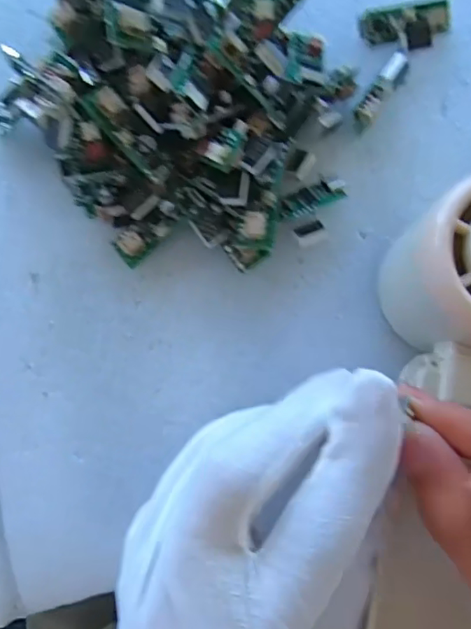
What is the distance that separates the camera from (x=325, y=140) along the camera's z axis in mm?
224

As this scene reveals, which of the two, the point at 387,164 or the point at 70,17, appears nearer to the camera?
the point at 70,17

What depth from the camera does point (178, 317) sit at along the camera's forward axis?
0.215m

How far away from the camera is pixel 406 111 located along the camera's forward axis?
0.231 m

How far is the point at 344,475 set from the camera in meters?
0.150

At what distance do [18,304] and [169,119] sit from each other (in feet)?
0.300

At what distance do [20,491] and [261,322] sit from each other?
0.110 meters

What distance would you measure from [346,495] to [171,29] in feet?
0.558

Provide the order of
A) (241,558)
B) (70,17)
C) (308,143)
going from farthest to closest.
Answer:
(308,143) > (70,17) > (241,558)

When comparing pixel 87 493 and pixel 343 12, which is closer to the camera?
pixel 87 493

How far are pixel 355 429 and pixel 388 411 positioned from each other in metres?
0.010

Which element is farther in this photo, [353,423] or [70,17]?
[70,17]

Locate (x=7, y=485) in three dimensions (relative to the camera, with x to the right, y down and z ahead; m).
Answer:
(-0.085, 0.064, 0.203)

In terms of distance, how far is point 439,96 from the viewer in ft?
0.768

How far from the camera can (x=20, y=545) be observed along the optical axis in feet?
0.659

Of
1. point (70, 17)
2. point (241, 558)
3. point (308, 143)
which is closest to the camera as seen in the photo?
point (241, 558)

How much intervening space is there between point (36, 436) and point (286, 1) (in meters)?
0.194

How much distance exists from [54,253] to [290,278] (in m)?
0.093

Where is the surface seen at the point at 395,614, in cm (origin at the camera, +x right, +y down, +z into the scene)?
(5.2, 9.9, 18.5)

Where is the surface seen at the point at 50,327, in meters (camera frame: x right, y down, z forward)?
(-0.072, 0.005, 0.213)

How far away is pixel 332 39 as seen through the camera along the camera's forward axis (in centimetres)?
23.6

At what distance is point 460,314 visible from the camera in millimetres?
168

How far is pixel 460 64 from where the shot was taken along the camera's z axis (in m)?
0.240
